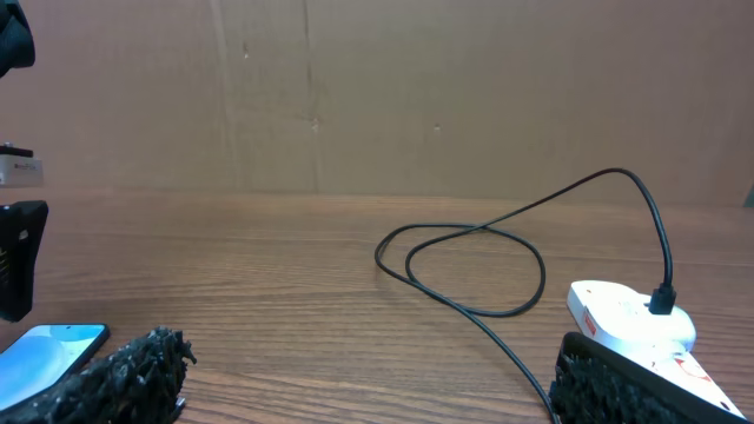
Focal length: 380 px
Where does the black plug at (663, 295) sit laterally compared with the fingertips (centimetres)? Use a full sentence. Lining my fingers up with the black plug at (663, 295) takes a sideways move of 21.2 cm right.
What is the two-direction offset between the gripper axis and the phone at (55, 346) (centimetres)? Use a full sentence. The alignment correction needed for the phone at (55, 346) in gripper coordinates is 28.0 cm left and 17.5 cm down.
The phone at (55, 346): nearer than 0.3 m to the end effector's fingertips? Nope.
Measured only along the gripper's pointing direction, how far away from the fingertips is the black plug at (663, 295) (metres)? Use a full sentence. Measured along the approach axis, the fingertips are short of the black plug at (663, 295) by 0.157 m.
